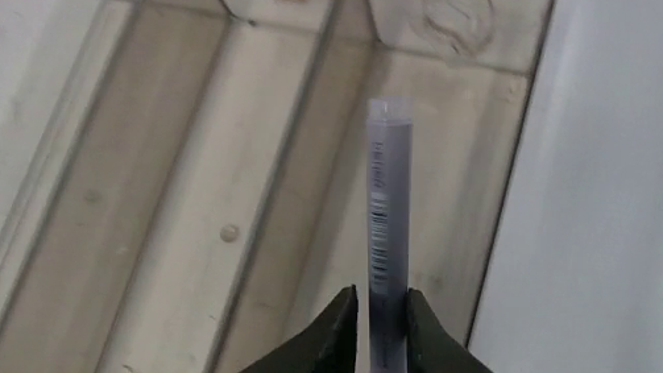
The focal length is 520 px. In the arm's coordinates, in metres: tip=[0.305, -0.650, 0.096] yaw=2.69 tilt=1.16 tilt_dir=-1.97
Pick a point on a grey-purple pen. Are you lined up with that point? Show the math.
Grey-purple pen: pixel (389, 222)
Going straight down, the gripper lands at: (380, 297)
Error right in the picture: about 0.007 m
Error up in the picture: about 0.013 m
Picture right, in the arm's axes = (cos(yaw), sin(yaw)) = (cos(2.69), sin(2.69)) = (-0.900, 0.436)
Picture up, in the arm's axes = (-sin(yaw), cos(yaw)) = (-0.436, -0.900)
Move = error right * picture right + error up * picture up = 0.007 * (-0.900, 0.436) + 0.013 * (-0.436, -0.900) = (-0.012, -0.009) m
Target = tip + move = (0.305, -0.650) + (-0.012, -0.009) = (0.293, -0.659) m
Length of the move = sqrt((-0.012)^2 + (-0.009)^2) = 0.015 m
Lined up (within 0.02 m)? 0.015 < 0.02, so yes
